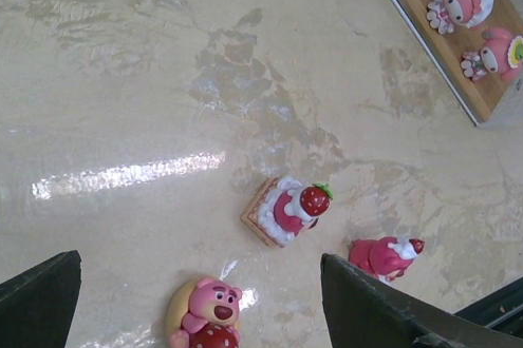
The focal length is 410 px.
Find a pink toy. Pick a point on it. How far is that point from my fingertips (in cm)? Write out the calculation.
Where the fingertips would meet: at (198, 261), depth ≈ 14.8 cm
Pink toy: at (502, 57), depth ≈ 43.4 cm
Ahead = object depth − fingertip depth = 43.4 − 14.8 = 28.6 cm
Right of the fingertips ≈ 30.8 cm
Down from the fingertips ≈ -16.9 cm
Total distance = √(ahead² + right² + down²) = √(28.6² + 30.8² + (-16.9)²) = 45.3 cm
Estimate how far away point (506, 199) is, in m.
0.503
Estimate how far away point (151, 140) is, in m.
0.315
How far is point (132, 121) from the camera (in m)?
0.310
